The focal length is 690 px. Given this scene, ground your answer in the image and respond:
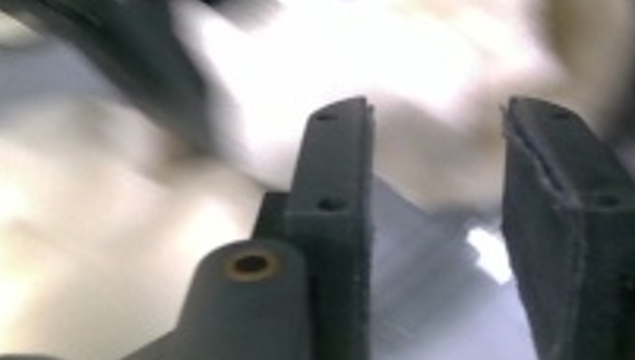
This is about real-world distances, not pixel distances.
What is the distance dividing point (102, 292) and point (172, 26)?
0.225 ft

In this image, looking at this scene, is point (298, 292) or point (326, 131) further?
point (326, 131)

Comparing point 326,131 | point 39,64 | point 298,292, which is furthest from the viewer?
point 39,64

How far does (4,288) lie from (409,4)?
12.0cm

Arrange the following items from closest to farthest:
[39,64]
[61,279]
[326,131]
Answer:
[326,131]
[61,279]
[39,64]

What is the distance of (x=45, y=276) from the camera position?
0.551 ft

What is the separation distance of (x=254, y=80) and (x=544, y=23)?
0.048m

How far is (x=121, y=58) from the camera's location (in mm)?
127

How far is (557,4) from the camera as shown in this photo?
0.107 metres

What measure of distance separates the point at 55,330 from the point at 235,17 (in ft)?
0.269

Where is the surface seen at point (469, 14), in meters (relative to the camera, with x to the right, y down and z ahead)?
(0.023, -0.025, 0.101)

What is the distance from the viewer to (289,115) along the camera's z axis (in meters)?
0.111

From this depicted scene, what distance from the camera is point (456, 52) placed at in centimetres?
10.0

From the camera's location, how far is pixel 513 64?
0.101 meters

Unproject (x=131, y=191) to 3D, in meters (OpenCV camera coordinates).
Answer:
(-0.044, 0.002, 0.169)

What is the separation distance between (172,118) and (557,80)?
2.72 inches

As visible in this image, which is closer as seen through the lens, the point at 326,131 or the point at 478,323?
the point at 326,131

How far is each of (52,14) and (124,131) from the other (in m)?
0.062

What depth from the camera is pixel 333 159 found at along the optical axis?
3.15 inches

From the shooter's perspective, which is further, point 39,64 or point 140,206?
point 39,64

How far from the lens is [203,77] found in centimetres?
11.6

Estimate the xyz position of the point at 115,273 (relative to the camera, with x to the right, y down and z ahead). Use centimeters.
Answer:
(-4.5, 2.1, 16.4)

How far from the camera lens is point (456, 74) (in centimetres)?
10.0
